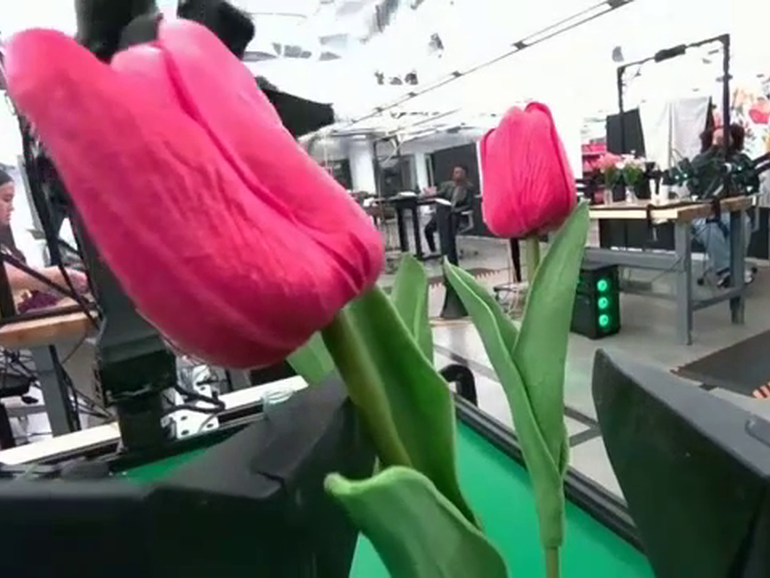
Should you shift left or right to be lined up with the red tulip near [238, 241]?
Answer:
Hmm, left.
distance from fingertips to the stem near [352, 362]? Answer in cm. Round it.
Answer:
3 centimeters from the fingertips.
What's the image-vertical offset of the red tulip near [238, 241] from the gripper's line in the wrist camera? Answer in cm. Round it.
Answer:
Move 4 centimeters up.
